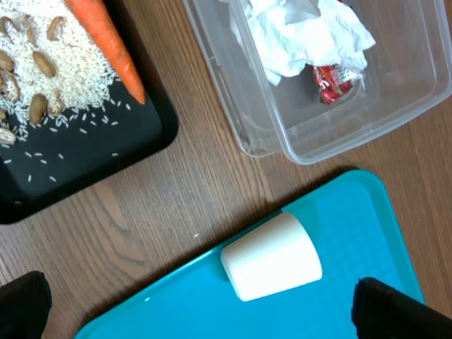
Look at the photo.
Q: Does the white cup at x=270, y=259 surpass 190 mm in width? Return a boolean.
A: false
